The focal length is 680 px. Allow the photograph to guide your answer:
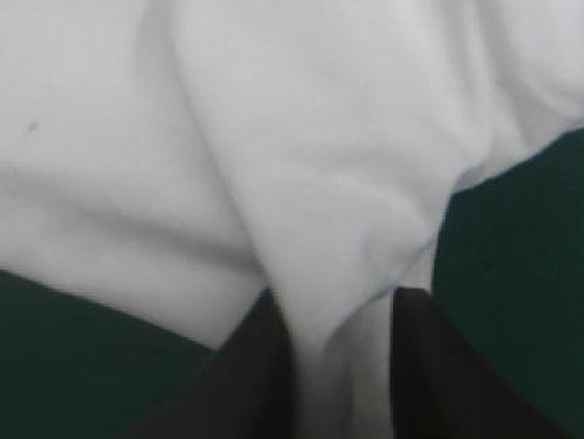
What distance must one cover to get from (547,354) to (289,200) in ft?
0.254

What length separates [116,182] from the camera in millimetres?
165

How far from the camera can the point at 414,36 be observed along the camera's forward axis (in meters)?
0.141

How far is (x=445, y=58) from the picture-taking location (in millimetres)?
140

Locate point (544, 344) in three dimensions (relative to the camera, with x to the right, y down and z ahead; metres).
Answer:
(0.062, 0.030, 0.166)

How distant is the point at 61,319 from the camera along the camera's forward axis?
20.6 centimetres

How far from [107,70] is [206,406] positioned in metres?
0.109

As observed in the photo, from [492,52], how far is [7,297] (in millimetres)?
154

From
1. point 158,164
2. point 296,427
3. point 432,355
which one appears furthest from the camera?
point 158,164

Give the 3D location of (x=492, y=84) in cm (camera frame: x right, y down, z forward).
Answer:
(4.2, -2.8, 13.9)

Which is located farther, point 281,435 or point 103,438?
point 103,438

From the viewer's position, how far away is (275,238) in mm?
138

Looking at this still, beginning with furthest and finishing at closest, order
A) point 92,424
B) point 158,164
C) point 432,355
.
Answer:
1. point 92,424
2. point 158,164
3. point 432,355

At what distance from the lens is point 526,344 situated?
0.549 feet

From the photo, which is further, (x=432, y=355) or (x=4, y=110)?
(x=4, y=110)

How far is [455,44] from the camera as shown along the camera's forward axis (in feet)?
0.457

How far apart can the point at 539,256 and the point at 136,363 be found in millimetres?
117

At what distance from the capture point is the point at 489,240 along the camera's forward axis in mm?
161

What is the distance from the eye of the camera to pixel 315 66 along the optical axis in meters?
0.146

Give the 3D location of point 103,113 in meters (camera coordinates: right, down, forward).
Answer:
(-0.046, -0.026, 0.168)

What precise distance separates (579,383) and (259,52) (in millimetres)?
110

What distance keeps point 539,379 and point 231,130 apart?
9.7 cm

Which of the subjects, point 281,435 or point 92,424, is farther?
point 92,424
